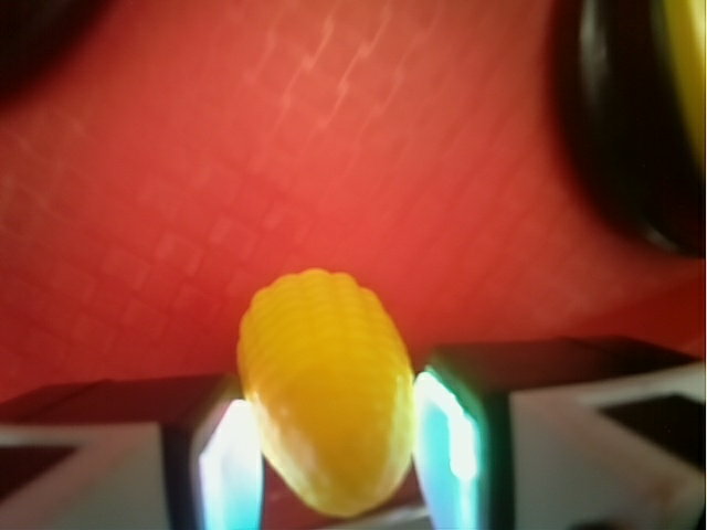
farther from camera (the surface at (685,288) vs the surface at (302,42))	The surface at (685,288)
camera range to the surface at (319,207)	7.4 cm
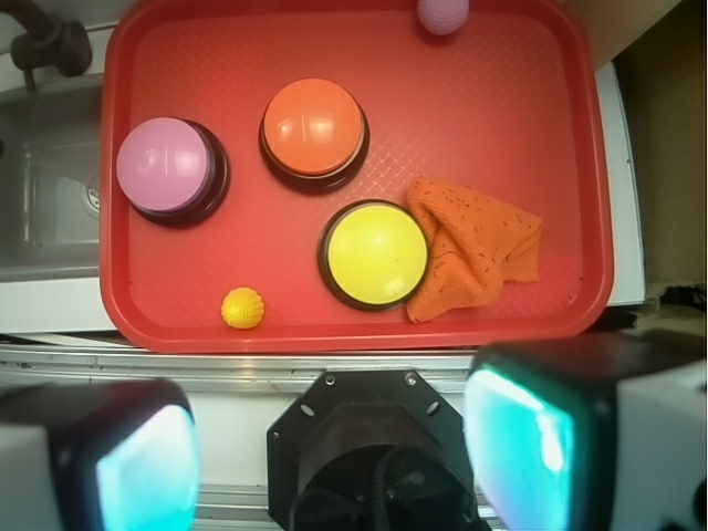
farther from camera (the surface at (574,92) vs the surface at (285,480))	The surface at (574,92)
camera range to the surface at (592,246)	29.3 cm
